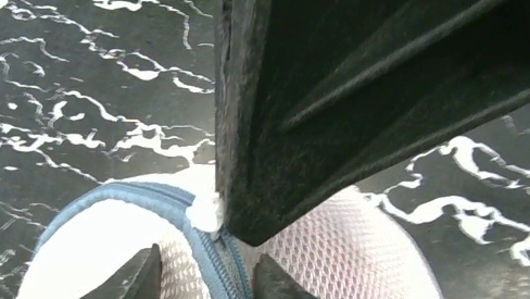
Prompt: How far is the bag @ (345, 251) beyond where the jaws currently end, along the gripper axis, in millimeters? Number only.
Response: 12

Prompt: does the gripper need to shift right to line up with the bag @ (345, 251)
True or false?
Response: True

